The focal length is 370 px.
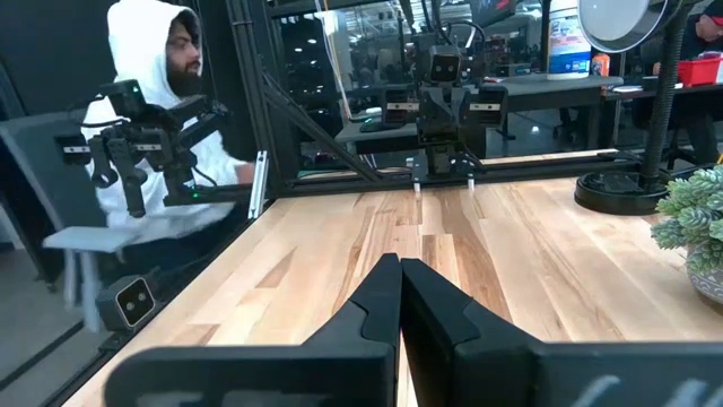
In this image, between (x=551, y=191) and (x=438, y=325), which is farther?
(x=551, y=191)

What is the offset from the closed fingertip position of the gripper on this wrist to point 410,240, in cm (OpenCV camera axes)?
(4.9, 3.7, 43.0)

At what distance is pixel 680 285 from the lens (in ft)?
1.208

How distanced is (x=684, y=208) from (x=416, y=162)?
1.720 ft

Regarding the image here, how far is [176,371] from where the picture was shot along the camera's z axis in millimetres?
35

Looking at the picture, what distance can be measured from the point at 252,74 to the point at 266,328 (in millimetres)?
510

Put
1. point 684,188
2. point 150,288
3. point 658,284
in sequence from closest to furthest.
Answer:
point 684,188 < point 658,284 < point 150,288

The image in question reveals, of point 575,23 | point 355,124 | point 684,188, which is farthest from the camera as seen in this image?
point 355,124

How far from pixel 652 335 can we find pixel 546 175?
0.451 metres

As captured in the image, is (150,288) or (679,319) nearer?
(679,319)

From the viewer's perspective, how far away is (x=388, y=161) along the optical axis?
1037 mm

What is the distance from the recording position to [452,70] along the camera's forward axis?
0.556 metres

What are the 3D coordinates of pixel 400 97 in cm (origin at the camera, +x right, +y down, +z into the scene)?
(5.0, -17.2, 59.9)

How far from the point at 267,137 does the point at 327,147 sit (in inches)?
4.95

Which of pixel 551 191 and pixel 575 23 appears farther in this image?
pixel 575 23

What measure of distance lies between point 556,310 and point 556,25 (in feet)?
3.080

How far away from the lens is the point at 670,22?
0.444 meters

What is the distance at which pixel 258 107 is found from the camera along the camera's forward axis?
2.379ft

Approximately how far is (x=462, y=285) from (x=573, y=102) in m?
0.765

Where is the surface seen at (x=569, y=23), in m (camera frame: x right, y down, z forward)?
(0.540, -0.486, 0.979)

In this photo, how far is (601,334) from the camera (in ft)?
1.054

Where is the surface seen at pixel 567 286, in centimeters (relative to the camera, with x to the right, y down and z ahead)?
(21.3, 9.0, 39.1)

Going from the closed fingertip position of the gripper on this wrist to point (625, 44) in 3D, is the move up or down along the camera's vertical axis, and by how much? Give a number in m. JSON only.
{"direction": "up", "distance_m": 0.214}

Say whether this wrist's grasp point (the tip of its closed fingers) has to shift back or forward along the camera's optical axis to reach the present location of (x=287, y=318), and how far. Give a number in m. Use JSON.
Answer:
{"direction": "forward", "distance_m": 0.289}

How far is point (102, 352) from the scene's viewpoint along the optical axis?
1.215 feet

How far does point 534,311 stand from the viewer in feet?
1.183

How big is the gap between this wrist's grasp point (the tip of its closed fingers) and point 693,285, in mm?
394
